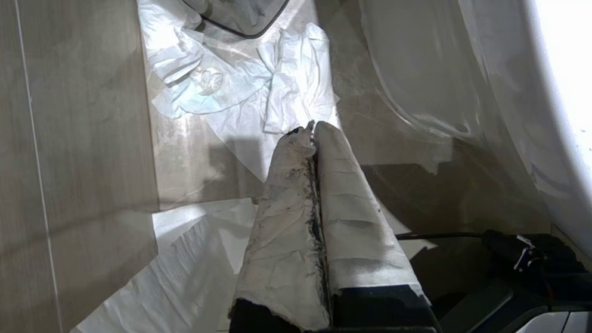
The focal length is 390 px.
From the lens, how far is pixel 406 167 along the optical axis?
593mm

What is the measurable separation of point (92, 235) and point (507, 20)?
1.353 feet

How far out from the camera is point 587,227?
21.4 centimetres

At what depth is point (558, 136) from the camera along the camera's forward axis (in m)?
0.20

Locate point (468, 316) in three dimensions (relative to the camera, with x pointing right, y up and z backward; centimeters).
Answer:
(18.5, -16.1, -43.4)

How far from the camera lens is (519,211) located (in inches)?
23.71

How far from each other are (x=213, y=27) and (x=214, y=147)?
0.18 meters

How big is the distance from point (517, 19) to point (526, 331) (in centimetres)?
31.2

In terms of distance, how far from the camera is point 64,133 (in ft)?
1.21

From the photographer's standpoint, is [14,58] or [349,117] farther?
[349,117]

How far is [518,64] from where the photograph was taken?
0.674 ft

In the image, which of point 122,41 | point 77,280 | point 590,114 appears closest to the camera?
point 590,114

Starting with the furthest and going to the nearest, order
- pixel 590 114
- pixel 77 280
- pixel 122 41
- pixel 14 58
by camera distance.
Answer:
pixel 122 41, pixel 77 280, pixel 14 58, pixel 590 114

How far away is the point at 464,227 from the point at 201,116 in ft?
1.41

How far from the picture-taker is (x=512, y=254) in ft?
1.56

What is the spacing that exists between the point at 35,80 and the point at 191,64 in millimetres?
242

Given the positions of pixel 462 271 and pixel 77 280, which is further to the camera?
pixel 462 271

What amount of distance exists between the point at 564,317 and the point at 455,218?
230 millimetres

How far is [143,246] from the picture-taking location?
0.54 metres

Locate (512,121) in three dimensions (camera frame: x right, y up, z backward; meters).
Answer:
(0.123, 0.026, -0.229)

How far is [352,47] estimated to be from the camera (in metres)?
0.59

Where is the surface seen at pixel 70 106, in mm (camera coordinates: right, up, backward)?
(-230, 61, -381)
